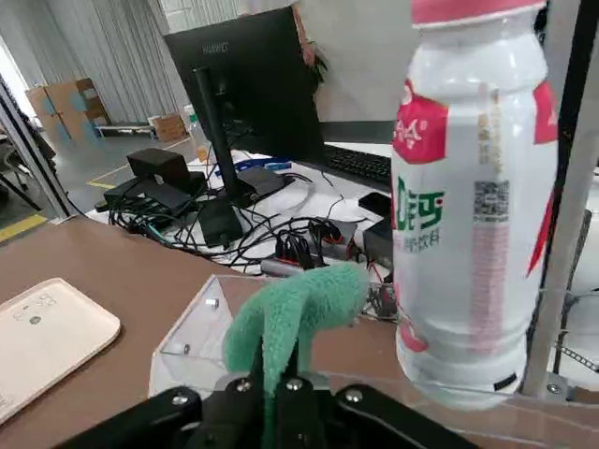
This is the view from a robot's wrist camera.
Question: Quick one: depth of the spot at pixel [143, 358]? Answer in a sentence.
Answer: From where the picture was taken, the spot at pixel [143, 358] is about 50.6 cm away.

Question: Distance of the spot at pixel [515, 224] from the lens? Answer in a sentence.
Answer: From where the picture was taken, the spot at pixel [515, 224] is about 13.0 cm away.

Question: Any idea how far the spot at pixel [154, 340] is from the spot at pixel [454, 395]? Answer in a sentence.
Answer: The straight-line distance between the spot at pixel [154, 340] and the spot at pixel [454, 395] is 46.8 cm.

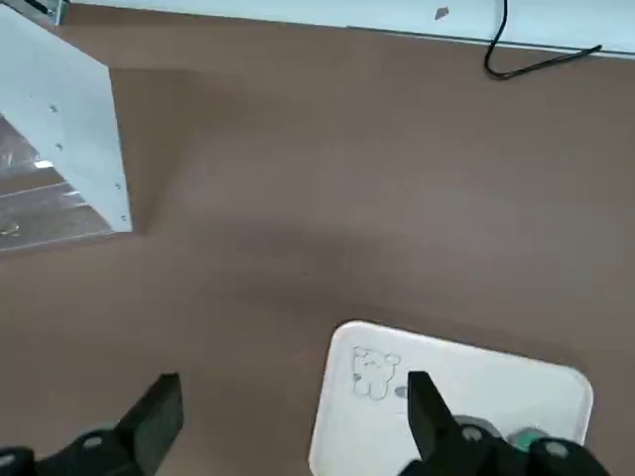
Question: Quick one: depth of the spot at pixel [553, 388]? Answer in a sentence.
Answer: From where the picture was taken, the spot at pixel [553, 388] is about 44.5 cm away.

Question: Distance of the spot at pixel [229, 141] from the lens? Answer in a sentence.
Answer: From where the picture was taken, the spot at pixel [229, 141] is about 51.1 cm away.

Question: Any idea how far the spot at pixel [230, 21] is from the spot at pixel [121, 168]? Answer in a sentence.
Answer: The straight-line distance between the spot at pixel [230, 21] and the spot at pixel [121, 168] is 25.0 cm.

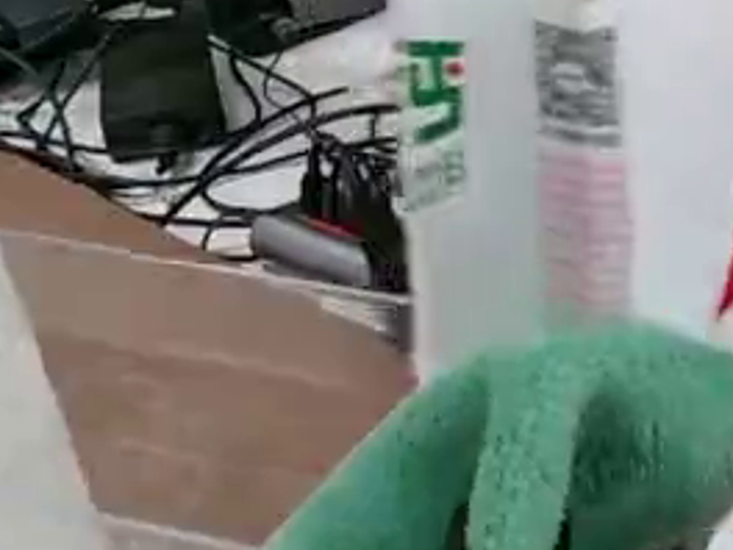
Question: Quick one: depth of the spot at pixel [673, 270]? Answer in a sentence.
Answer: From where the picture was taken, the spot at pixel [673, 270] is about 14.2 cm away.

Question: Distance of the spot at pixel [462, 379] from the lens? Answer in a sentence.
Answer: From where the picture was taken, the spot at pixel [462, 379] is about 15.2 cm away.

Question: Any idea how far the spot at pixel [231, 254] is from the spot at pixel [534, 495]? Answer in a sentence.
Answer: The straight-line distance between the spot at pixel [231, 254] and the spot at pixel [534, 495] is 54.7 cm.

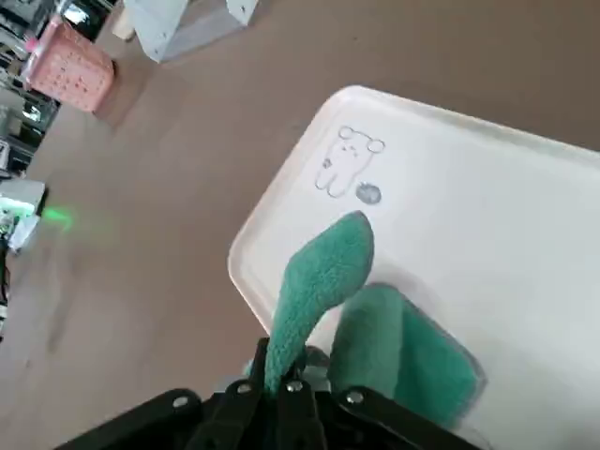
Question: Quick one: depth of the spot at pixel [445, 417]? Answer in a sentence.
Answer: From where the picture was taken, the spot at pixel [445, 417] is about 18.5 cm away.

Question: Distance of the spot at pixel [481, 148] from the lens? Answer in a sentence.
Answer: From where the picture was taken, the spot at pixel [481, 148] is about 24.4 cm away.

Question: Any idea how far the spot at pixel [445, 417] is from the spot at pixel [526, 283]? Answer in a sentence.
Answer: The straight-line distance between the spot at pixel [445, 417] and the spot at pixel [526, 283] is 8.4 cm.

